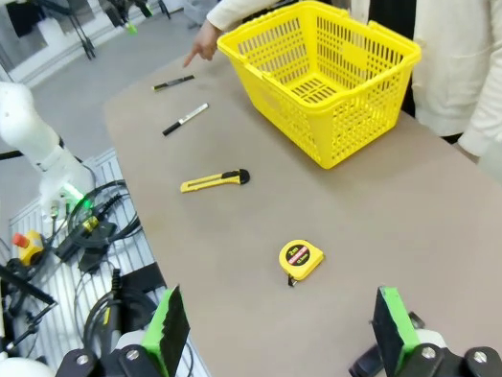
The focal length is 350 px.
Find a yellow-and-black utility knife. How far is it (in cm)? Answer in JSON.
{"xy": [239, 177], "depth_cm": 67.4}
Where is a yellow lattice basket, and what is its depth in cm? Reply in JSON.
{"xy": [326, 75], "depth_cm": 81.8}
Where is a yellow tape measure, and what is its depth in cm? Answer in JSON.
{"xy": [300, 257], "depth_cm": 53.2}
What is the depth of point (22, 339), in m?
0.626
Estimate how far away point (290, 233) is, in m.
0.589
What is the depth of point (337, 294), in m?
0.505
